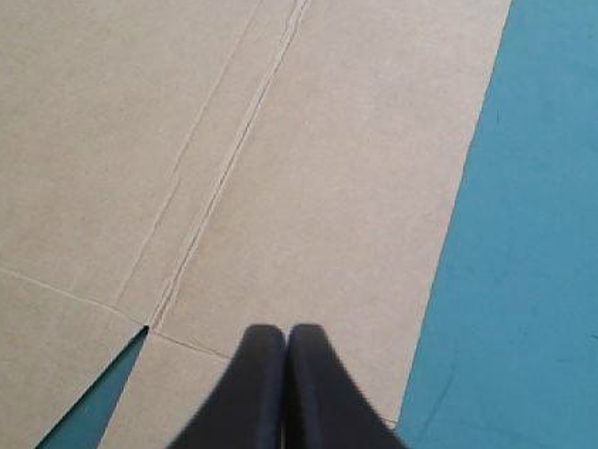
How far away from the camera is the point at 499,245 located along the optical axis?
11.90 inches

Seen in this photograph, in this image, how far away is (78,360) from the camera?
0.872ft

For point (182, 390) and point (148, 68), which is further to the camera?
point (148, 68)

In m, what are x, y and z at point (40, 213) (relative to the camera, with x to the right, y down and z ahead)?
(-0.108, -0.004, 0.291)

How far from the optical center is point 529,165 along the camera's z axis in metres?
0.322

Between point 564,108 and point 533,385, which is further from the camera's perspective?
point 564,108

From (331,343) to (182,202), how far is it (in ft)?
0.284

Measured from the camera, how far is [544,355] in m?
0.283

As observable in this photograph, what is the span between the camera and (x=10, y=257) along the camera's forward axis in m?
0.281

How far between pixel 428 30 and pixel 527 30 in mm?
51

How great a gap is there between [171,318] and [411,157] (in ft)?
0.423

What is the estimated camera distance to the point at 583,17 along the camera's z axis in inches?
14.37

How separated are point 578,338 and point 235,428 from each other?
0.770 feet

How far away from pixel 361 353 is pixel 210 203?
0.290 feet

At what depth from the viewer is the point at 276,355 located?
0.347 feet

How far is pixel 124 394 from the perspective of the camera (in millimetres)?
262

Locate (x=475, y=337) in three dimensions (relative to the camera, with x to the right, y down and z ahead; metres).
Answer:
(0.069, 0.044, 0.283)

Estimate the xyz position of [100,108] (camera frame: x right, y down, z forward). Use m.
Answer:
(-0.091, -0.053, 0.316)

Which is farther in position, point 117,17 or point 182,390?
point 117,17

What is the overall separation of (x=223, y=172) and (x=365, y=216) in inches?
2.56

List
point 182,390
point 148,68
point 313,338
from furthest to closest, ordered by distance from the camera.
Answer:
point 148,68 → point 182,390 → point 313,338

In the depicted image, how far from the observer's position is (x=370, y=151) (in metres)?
0.318

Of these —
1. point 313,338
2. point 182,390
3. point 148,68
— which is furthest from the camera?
point 148,68
